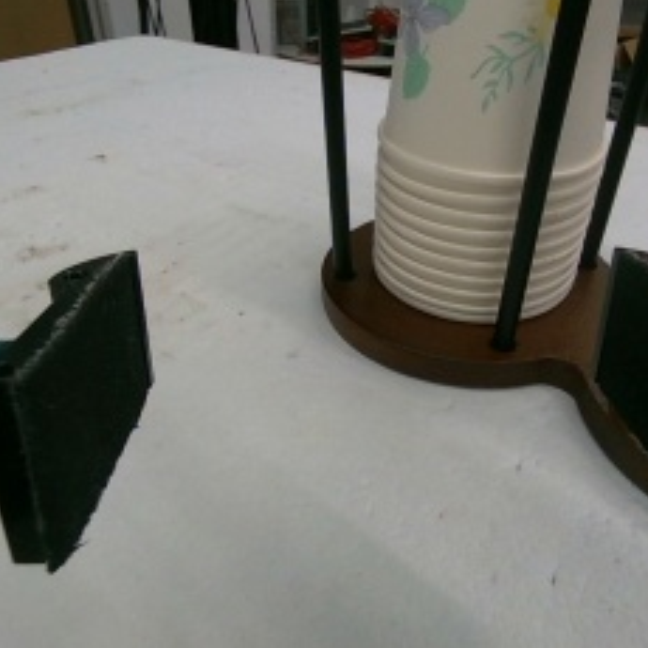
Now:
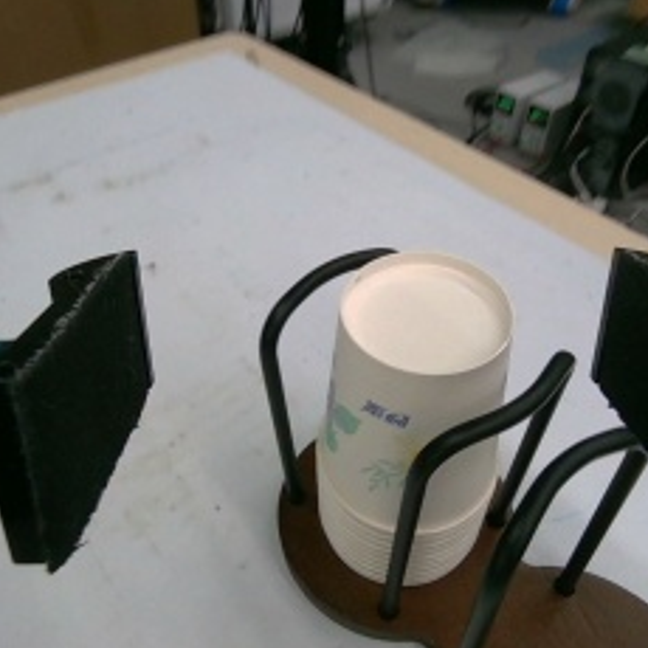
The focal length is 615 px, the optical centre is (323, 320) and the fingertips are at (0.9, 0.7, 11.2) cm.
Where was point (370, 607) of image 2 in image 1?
[479, 345]
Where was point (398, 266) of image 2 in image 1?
out of view
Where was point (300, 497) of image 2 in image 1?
[352, 275]
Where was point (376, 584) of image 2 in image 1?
[481, 325]
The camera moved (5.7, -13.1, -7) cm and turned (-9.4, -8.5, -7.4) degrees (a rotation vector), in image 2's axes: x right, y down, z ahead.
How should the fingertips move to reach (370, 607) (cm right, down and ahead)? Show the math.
Same point in image 1: (479, 345)
Lens distortion: small
Without the rotation = (479, 345) rotated by (9.4, 8.5, 7.4) degrees = (583, 270)
Disparity in y = 270 - 607 = -337 px
Pixels from centre = 270 - 320 = -50 px
Depth = (focal length · move down - pixels from centre · move ahead) / disparity = (615 · (-13.1) - (-50) · (-7)) / (-337) = (-8056.5 - 350) / (-337) = -8406.5 / (-337) = 24.9 cm
Right of the camera = (x - centre x) · depth / focal length = (370 - 323) · 24.9 / 615 = 1.9 cm
Down from the camera = (y - centre y) · depth / focal length = (607 - 320) · 24.9 / 615 = 11.6 cm
From the fingertips = (right, down, depth) - fingertips = (1.9, 11.6, 24.9) - (0.9, 0.7, 11.2) = (1.0, 10.9, 13.7) cm
Would closing now pinch that exact spot? no
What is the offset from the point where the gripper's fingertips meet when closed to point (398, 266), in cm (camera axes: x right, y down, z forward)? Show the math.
Same point in image 1: out of view, so can't triangulate
Estimated depth ≈ 20.6 cm
Right of the camera = (x - centre x) · depth / focal length = (398 - 323) · 20.6 / 615 = 2.5 cm
Down from the camera = (y - centre y) · depth / focal length = (266 - 320) · 20.6 / 615 = -1.8 cm
From the fingertips = (right, down, depth) - fingertips = (2.5, -1.8, 20.6) - (0.9, 0.7, 11.2) = (1.6, -2.5, 9.4) cm
Would closing now pinch that exact spot? no
